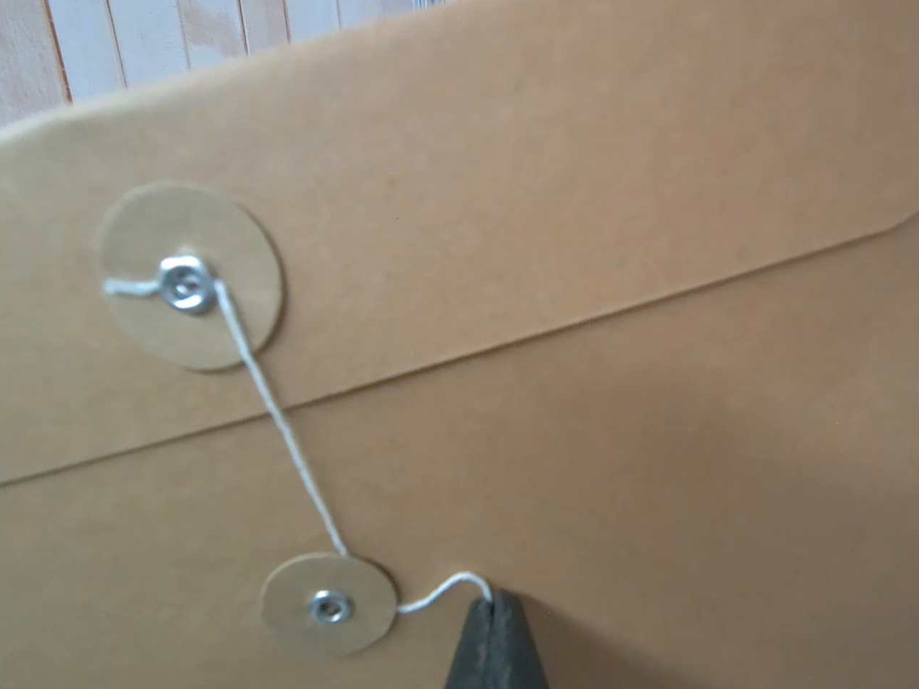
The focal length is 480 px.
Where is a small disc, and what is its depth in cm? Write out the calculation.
Location: (326, 594)
Opposite edges: (261, 606), (396, 606)
Size in pixels = 396 - 261 = 135 px
Physical size ≈ 2.4 cm
Distance = focal length · physical size / size in pixels = 480 · 2.4 / 135 = 8.5 cm
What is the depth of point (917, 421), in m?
0.082
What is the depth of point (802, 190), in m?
0.072
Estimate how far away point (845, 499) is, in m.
0.085
